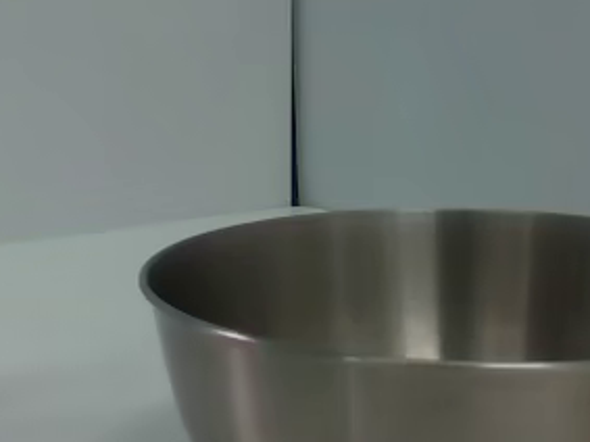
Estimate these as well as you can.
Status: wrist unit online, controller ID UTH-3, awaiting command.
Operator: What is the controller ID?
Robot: The controller ID is UTH-3.
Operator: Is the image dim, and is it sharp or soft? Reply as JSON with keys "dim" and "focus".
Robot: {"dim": true, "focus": "soft"}
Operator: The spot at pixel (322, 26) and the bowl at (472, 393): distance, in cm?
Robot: 71.1
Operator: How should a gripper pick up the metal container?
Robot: Pinch its thin rim with one finger inside and one outside, then lift it steadily.
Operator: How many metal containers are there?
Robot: Just one
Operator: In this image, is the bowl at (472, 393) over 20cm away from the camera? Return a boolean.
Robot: True
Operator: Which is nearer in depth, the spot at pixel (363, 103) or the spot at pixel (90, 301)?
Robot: spot at pixel (90, 301)
